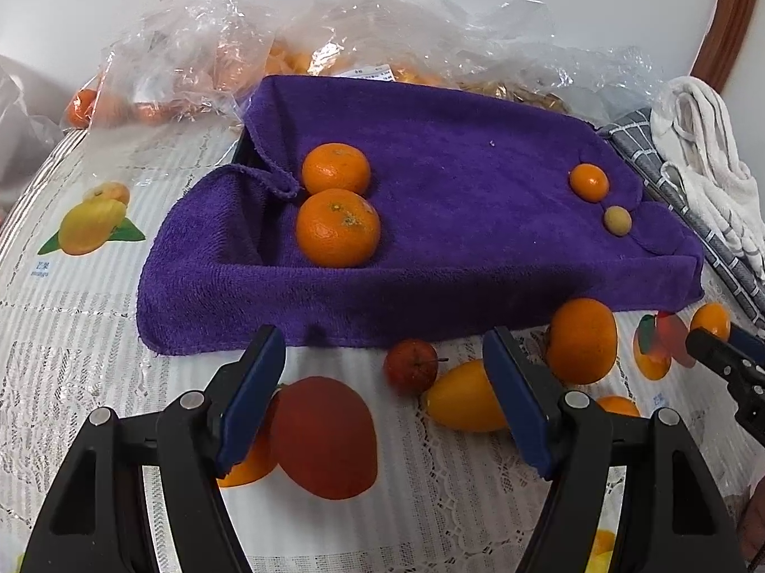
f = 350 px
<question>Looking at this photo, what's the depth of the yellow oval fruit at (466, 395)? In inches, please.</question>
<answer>4.6 in</answer>
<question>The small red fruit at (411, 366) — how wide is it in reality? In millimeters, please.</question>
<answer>22 mm</answer>
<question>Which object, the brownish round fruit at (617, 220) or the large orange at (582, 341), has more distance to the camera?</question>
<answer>the brownish round fruit</answer>
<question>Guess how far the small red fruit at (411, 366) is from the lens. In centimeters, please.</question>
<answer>12.8 cm</answer>
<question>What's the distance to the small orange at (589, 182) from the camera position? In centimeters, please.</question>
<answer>25.0 cm</answer>
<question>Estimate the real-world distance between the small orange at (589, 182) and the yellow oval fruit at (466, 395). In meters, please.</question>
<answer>0.221 m</answer>
